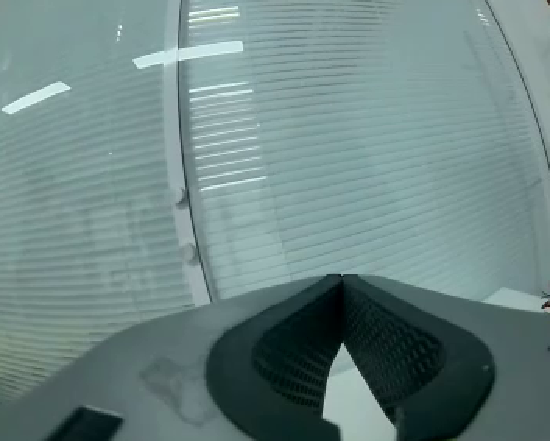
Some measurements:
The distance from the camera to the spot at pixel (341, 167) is 44.6 centimeters.
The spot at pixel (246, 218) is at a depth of 45.6 centimeters.
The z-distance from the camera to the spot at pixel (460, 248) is 45.9 centimeters.
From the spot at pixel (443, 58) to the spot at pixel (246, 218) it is 64.6 centimeters.
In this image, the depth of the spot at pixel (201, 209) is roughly 45.5 centimeters.
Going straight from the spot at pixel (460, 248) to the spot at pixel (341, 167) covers 35.4 centimeters.
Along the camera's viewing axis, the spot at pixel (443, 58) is 41.9 centimeters out.
